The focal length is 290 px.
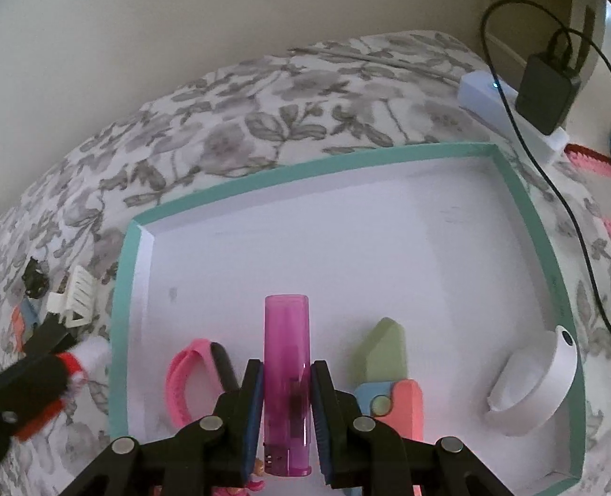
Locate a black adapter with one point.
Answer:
[547, 92]

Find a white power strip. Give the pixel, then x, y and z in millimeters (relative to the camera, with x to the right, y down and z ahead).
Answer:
(496, 101), at (174, -141, 200)

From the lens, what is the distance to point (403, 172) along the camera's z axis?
20.0 centimetres

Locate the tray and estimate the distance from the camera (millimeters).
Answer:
(317, 166), 193 millimeters

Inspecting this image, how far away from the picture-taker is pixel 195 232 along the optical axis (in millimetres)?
220

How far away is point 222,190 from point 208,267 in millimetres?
57

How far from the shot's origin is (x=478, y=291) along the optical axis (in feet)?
0.515

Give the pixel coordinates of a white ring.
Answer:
[533,384]

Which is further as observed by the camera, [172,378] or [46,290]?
[46,290]

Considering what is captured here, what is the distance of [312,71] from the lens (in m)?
0.302

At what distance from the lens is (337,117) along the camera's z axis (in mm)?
249

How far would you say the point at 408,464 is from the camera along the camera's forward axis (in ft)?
0.182

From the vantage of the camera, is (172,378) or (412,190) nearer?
(172,378)

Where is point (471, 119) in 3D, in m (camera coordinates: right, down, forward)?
(0.158, -0.128, 0.226)

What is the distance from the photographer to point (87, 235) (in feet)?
0.863

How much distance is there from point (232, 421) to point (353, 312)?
107 mm

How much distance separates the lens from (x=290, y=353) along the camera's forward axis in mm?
113

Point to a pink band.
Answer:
(184, 380)

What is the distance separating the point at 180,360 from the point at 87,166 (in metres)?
0.377

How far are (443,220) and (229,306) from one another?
15.6 cm

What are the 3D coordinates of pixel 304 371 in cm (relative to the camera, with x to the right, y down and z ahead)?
(0.0, 5.0, 11.1)

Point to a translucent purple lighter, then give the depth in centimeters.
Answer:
(286, 375), 11.0 centimeters

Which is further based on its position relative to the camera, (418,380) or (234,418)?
(418,380)
